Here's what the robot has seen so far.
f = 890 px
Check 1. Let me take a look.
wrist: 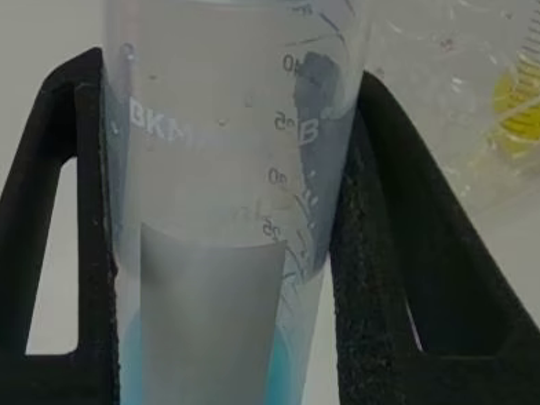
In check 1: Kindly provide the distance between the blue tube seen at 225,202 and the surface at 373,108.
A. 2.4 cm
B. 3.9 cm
A
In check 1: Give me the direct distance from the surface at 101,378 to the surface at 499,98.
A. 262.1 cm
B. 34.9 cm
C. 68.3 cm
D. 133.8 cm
B
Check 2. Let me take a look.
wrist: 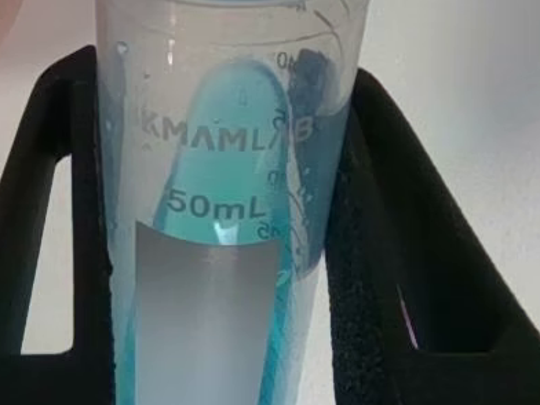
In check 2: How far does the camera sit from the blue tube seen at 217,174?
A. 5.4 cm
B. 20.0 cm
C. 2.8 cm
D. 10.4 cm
D
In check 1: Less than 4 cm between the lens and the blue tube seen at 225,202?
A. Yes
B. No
B
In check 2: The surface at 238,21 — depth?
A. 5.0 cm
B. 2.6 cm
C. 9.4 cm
C
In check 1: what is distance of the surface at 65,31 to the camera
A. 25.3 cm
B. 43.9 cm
B
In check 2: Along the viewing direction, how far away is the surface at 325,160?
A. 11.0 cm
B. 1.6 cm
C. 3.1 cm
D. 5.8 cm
A
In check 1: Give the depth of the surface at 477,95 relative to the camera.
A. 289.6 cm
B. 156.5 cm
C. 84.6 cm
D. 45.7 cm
D
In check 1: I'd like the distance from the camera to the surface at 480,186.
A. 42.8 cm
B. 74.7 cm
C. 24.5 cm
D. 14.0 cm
A
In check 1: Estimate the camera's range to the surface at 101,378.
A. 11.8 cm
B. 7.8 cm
B
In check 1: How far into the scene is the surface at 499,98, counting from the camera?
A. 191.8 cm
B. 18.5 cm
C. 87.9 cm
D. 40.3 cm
D
